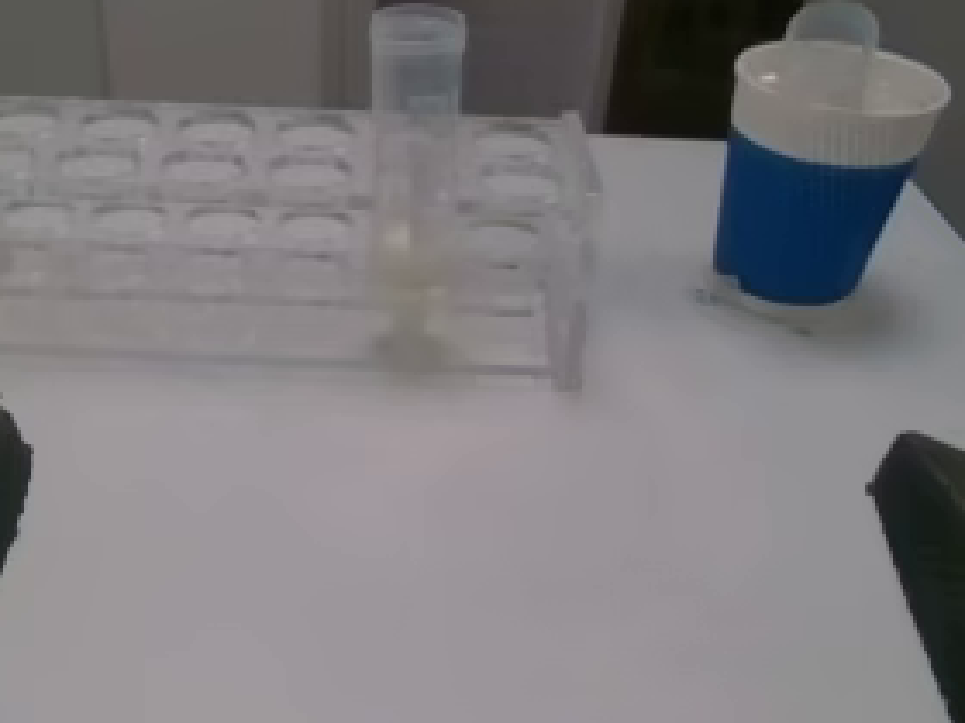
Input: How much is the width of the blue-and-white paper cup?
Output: 64 mm
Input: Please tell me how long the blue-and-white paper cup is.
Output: 98 mm
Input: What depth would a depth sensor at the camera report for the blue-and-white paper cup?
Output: 406 mm
